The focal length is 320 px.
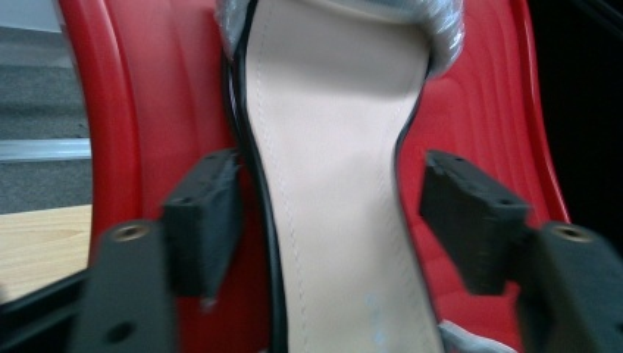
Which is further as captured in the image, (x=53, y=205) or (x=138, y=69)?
(x=53, y=205)

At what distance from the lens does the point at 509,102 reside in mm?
217

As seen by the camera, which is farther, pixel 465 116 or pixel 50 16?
pixel 50 16

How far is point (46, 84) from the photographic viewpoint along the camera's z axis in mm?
1237

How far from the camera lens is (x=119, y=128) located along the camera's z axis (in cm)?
9.9

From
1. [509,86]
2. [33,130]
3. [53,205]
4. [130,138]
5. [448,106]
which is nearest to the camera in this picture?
[130,138]

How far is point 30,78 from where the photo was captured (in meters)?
1.224

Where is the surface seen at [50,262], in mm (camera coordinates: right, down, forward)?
(-313, 103, 380)

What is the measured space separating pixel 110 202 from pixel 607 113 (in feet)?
3.764

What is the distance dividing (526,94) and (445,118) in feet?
0.283

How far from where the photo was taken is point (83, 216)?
42.2cm

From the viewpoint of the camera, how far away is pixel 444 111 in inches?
7.31

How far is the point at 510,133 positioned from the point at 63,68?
5.411 feet

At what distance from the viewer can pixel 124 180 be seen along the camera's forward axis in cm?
9.3

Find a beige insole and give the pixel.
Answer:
(338,147)

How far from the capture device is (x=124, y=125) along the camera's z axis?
0.100 metres

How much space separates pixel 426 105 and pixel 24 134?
1.403m

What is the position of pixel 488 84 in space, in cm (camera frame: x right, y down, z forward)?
(11.7, -6.1, 20.9)
